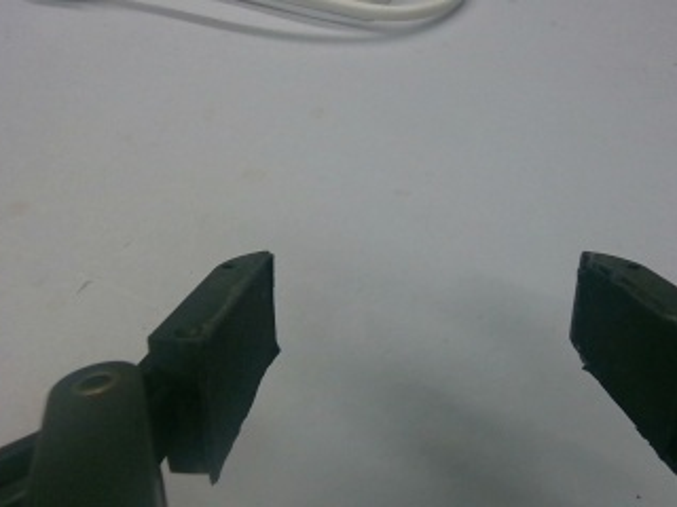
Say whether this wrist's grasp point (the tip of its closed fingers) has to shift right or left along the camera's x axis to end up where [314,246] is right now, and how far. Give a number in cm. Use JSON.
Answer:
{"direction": "left", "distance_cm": 2.8}

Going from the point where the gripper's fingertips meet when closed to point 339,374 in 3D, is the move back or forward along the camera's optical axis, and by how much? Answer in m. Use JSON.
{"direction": "forward", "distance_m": 0.028}

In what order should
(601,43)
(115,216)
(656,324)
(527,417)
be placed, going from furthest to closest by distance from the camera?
(601,43), (115,216), (527,417), (656,324)

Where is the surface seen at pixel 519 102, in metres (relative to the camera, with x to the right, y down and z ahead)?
(0.081, -0.067, 0.197)

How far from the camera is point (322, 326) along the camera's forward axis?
0.485 ft

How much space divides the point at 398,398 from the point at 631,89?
17.7 cm

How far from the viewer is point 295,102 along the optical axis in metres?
0.208

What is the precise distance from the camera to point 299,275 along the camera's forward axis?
6.24 inches

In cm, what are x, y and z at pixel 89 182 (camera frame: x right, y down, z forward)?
(-9.7, -2.8, 19.0)

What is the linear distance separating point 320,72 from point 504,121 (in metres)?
0.089

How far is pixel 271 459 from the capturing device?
5.03 inches

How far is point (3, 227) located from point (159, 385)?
0.151 m

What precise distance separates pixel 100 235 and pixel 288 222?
6.8 centimetres

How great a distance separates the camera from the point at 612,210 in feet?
0.534

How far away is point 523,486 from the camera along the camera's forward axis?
0.118 meters

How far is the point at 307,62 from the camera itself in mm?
223

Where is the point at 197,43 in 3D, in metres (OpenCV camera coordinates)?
(-0.070, -0.106, 0.239)

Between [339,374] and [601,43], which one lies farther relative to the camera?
[601,43]

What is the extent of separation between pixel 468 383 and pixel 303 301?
0.192ft

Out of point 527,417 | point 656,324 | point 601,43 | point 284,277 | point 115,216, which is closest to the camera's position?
point 656,324

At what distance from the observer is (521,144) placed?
18.4 centimetres

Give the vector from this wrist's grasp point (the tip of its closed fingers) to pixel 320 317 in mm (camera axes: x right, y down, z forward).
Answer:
(-25, 14, 38)

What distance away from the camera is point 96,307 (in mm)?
159

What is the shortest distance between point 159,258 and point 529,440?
134 millimetres

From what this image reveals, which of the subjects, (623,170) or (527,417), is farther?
(623,170)

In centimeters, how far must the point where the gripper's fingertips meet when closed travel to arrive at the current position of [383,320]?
3.9

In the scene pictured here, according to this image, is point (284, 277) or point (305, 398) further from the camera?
point (284, 277)
